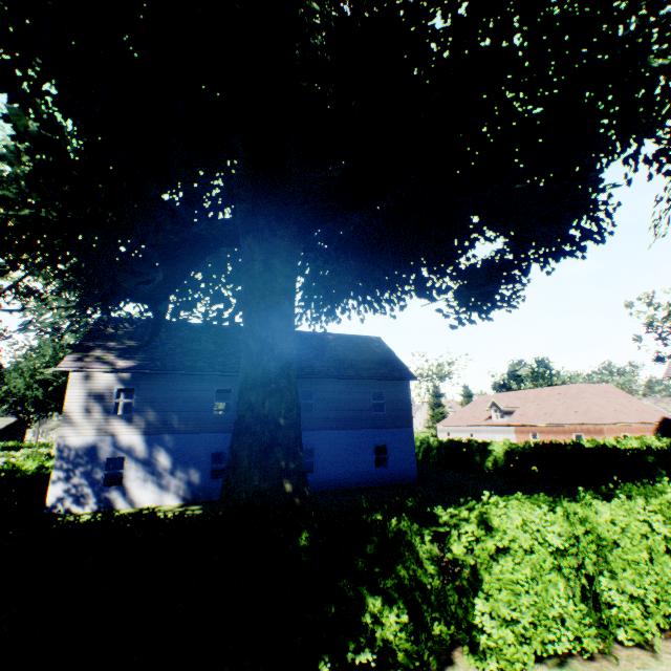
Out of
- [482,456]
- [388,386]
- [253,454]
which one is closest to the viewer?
[253,454]

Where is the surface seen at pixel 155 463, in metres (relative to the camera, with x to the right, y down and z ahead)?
(-9.45, 6.75, 17.62)

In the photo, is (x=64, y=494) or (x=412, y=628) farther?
(x=64, y=494)

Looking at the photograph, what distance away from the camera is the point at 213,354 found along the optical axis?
21234mm

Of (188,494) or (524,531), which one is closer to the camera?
(524,531)

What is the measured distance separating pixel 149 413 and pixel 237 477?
41.4 feet

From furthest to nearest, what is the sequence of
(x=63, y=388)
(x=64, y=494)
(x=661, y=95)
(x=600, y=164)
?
(x=63, y=388), (x=64, y=494), (x=600, y=164), (x=661, y=95)

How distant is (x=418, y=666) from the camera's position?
17.7 feet

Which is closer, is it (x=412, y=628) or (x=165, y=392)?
(x=412, y=628)

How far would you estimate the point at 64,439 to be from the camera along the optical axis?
54.5ft

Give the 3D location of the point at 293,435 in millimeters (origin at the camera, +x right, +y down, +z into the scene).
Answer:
(-1096, 2583, 8656)

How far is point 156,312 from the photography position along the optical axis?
1311cm

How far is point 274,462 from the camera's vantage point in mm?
8320

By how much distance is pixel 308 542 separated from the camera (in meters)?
5.51

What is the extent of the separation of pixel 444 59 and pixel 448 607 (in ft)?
49.5

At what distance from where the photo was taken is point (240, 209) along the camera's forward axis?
30.5 feet

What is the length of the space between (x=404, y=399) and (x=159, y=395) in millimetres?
15378

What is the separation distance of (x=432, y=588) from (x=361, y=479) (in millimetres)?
15969

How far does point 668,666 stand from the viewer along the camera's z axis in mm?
5273

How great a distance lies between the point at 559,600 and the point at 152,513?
718 centimetres

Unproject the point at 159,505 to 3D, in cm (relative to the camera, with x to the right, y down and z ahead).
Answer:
(-897, 870, 1714)

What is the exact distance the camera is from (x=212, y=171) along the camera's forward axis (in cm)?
1231

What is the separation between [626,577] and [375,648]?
15.1 ft
